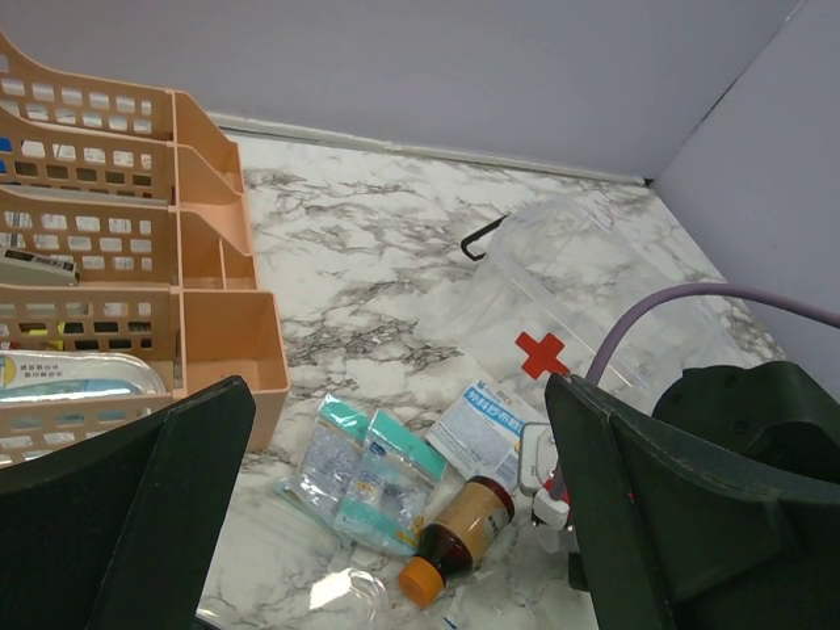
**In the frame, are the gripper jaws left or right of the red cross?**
left

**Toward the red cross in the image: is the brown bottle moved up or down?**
up

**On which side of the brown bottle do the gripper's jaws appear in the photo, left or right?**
left

